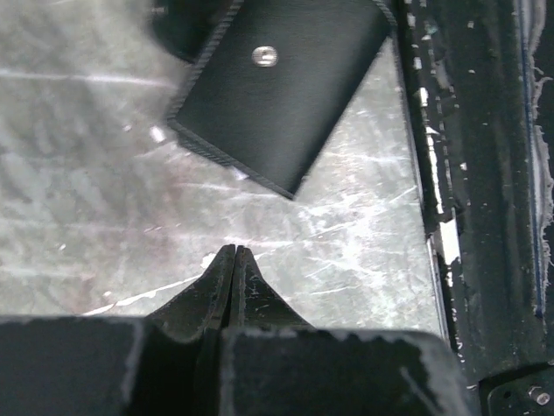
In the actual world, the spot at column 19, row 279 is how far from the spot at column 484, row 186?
28.0 centimetres
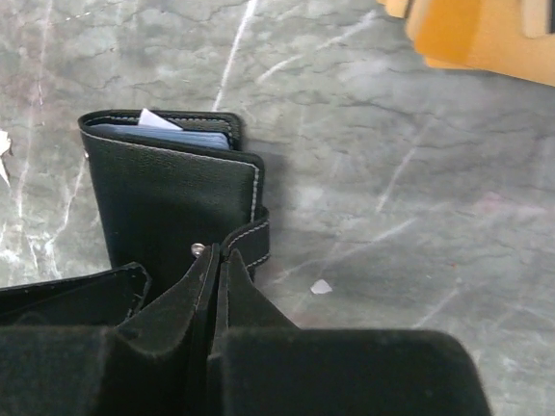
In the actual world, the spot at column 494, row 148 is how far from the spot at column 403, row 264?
6.1 centimetres
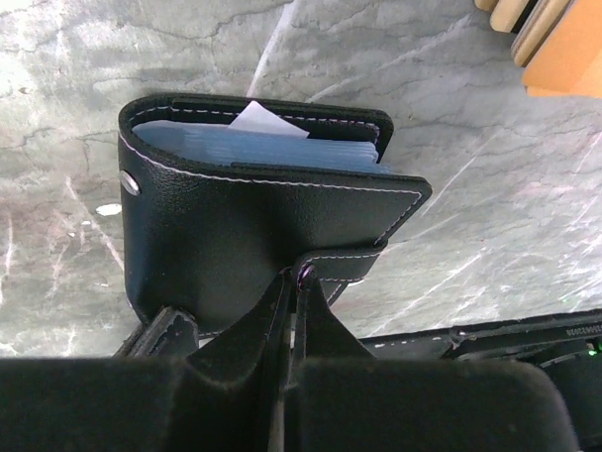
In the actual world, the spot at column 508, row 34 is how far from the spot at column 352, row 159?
4.6 centimetres
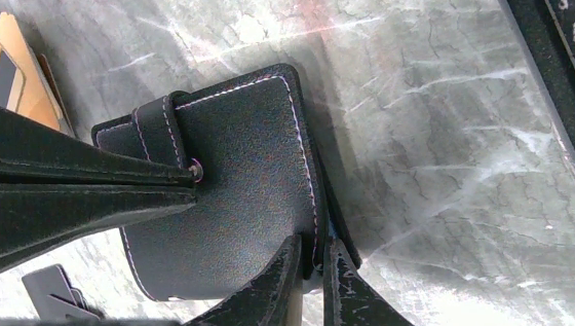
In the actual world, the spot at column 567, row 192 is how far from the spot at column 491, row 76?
3.7 centimetres
